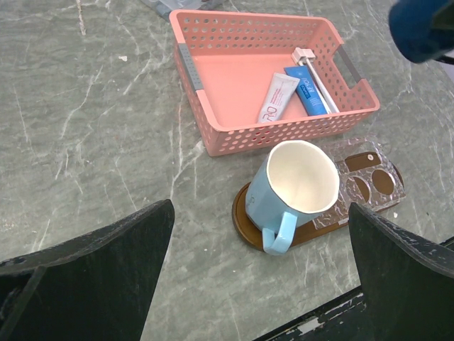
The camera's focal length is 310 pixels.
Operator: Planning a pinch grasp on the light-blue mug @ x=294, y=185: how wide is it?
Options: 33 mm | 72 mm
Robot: 72 mm
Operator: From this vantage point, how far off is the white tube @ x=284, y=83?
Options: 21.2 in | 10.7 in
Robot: 21.2 in
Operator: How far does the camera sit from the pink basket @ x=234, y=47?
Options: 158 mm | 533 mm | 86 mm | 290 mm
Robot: 533 mm
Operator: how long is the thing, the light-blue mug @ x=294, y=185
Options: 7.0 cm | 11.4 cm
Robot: 11.4 cm
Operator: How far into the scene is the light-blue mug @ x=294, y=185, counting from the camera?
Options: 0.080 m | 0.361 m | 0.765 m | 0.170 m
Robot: 0.361 m
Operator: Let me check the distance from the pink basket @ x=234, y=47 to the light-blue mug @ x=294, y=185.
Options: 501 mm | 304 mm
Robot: 304 mm
